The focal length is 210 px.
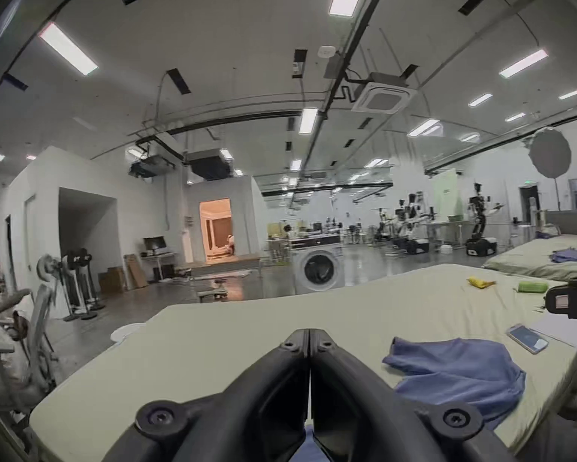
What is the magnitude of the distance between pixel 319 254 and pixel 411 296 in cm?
154.4

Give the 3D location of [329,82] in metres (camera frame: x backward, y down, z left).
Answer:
(-5.346, -4.517, -1.137)

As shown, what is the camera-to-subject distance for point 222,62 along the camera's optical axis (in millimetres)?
4138

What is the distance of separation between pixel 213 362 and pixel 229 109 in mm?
7170

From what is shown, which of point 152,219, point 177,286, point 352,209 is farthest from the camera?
point 352,209

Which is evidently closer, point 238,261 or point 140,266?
point 238,261

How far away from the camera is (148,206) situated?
5769mm

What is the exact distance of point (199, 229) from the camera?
715.6 cm

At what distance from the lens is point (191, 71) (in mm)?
4182

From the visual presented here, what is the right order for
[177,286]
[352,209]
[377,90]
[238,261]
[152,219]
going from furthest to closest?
[352,209], [152,219], [177,286], [377,90], [238,261]

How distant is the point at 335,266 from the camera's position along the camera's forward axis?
2.405 m

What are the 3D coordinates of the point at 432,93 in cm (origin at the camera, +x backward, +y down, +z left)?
(-534.6, -504.0, -496.8)

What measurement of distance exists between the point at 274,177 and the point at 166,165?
5038 mm

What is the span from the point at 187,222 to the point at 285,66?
18.707ft

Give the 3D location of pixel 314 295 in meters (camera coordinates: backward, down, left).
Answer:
(-1.145, 0.362, -0.144)

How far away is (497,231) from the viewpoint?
10.547 feet

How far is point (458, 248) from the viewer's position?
428.7 centimetres

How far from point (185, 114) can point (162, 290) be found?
17.655ft

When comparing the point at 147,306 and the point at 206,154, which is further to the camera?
the point at 206,154

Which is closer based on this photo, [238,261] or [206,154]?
[238,261]

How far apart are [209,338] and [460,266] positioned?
155.6 cm

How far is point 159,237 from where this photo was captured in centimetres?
568.3

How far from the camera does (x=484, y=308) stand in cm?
52.8
